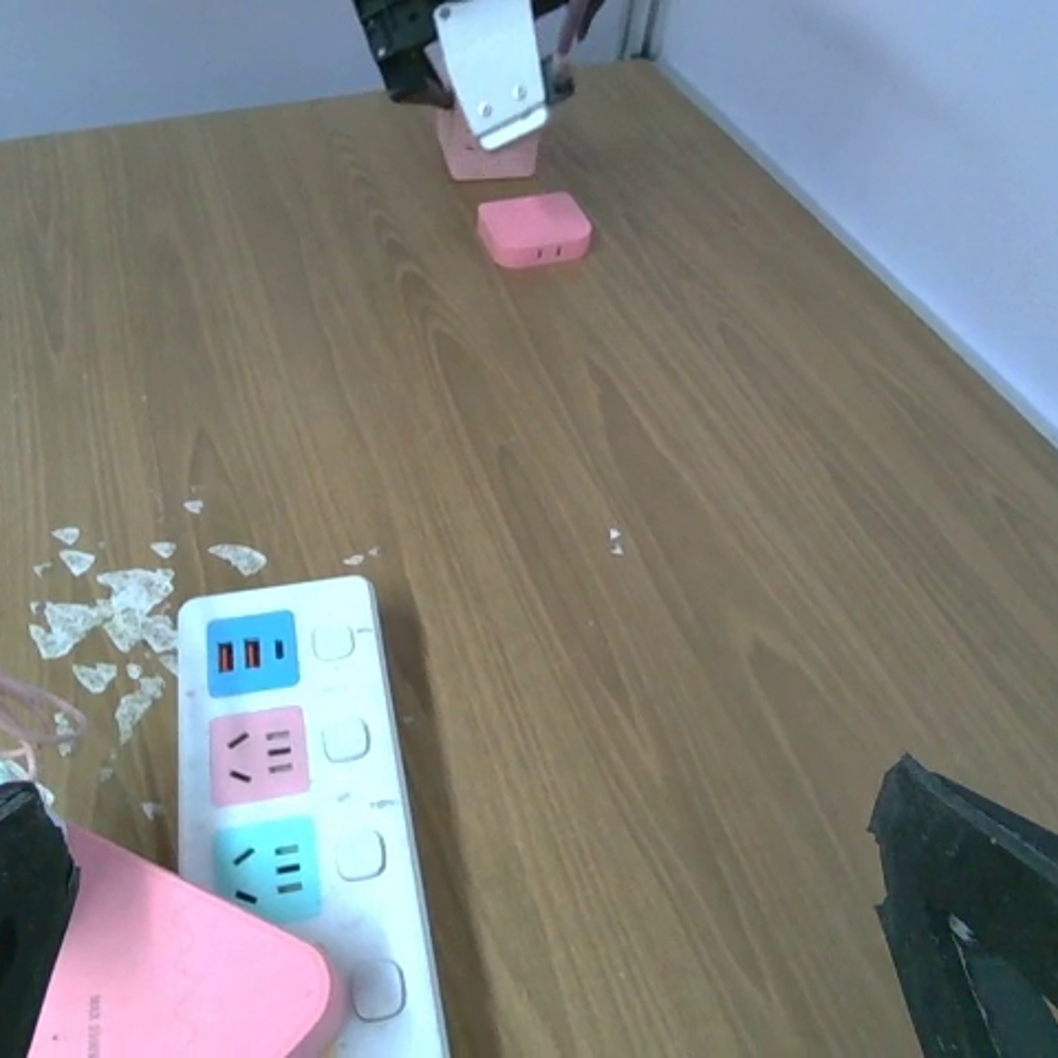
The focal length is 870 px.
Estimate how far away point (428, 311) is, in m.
0.511
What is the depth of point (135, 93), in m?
0.658
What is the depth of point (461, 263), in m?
0.541
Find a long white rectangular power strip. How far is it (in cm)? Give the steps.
Position in the image: (296, 814)
Opposite edges: (178, 850), (409, 812)
Apparent span = sqrt((409 - 178)**2 + (850 - 812)**2) = 234 px
Actual span ~ 7.8 cm
Distance from the camera = focal length * actual span / apparent span = 870 * 7.8 / 234 = 29.0 cm
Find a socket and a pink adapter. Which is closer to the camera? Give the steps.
Socket: pixel (267, 860), depth ~ 28.4 cm
Pink adapter: pixel (536, 230), depth ~ 53.7 cm
Depths: 28.4 < 53.7
Closer: socket
